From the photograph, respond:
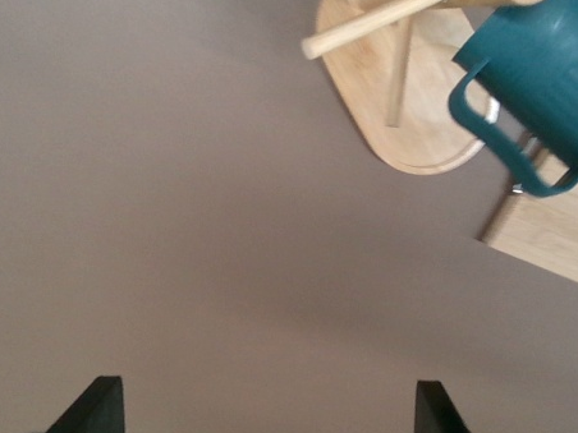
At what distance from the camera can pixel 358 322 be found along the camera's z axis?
0.579m

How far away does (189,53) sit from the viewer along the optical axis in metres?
0.461

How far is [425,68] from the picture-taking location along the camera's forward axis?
0.472 meters

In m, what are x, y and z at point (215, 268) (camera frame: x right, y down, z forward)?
(-0.080, 0.057, 0.542)

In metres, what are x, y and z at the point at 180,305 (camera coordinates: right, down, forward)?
(-0.120, 0.100, 0.557)

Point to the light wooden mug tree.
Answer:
[413,63]

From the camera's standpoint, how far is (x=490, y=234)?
0.536m

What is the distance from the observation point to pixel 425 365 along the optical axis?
60.8 cm

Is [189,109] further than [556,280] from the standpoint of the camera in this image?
No

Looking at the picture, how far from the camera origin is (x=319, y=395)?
0.615m

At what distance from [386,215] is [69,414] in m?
0.439

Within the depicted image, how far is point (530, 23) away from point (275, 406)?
53.4 cm

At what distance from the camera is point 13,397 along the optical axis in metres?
0.589

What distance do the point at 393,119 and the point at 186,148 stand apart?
0.768ft

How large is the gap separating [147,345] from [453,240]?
1.206ft

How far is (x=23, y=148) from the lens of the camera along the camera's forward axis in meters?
0.483

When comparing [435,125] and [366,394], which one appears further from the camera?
[366,394]

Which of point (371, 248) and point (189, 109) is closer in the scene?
point (189, 109)
